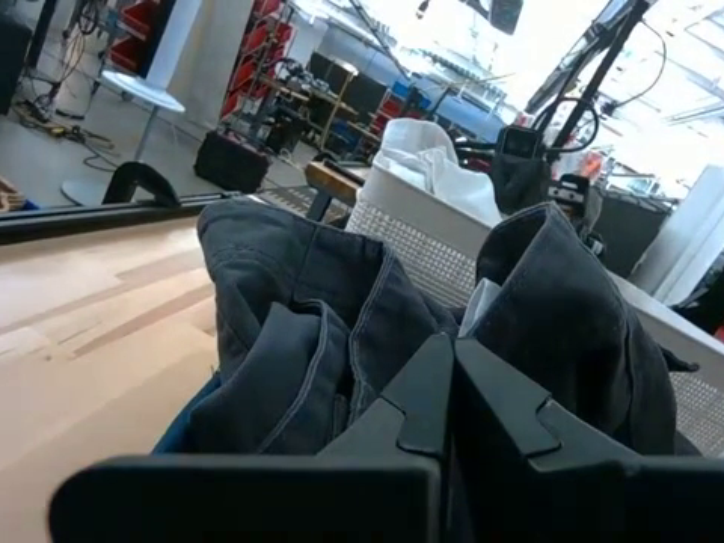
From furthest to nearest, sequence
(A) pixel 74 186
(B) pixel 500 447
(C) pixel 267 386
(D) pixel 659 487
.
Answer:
(A) pixel 74 186
(C) pixel 267 386
(B) pixel 500 447
(D) pixel 659 487

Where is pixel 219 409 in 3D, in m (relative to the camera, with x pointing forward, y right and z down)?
(0.157, -0.044, 0.043)

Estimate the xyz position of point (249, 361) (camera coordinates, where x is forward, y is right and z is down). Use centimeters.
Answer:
(16.5, -3.7, 3.0)

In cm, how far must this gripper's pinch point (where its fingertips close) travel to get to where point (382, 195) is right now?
21.4

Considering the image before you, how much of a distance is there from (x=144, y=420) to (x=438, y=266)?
221mm

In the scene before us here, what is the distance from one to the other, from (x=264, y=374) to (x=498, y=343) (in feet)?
0.255

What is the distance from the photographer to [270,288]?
0.651ft

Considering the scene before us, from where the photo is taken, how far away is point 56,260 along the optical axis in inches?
18.48

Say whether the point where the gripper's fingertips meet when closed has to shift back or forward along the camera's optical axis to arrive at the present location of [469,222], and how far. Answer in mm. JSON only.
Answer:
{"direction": "forward", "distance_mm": 194}

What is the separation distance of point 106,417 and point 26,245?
0.760 ft

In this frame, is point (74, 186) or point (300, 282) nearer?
point (300, 282)

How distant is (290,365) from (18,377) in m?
0.250

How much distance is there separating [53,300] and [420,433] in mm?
432

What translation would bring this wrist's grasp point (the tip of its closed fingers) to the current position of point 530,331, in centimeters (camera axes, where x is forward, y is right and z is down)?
(4.5, 3.3, -0.1)

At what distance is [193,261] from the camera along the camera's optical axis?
596 millimetres

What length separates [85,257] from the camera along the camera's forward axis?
1.632 ft

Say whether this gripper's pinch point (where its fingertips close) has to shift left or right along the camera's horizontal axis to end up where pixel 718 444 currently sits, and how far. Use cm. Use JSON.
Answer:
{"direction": "right", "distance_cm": 24.2}

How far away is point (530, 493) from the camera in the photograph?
5.5 cm

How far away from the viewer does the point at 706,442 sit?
0.331m

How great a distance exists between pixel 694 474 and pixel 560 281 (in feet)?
0.412

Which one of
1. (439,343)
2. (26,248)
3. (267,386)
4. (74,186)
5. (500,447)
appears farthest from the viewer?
(74,186)

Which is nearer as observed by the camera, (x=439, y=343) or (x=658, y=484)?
(x=658, y=484)

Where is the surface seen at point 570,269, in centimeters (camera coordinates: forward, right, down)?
(15.3, 6.8, -0.1)

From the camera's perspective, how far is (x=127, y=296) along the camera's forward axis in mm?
468

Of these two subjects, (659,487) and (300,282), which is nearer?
(659,487)

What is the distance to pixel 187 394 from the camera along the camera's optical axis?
0.382 metres

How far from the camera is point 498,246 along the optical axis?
0.629 ft
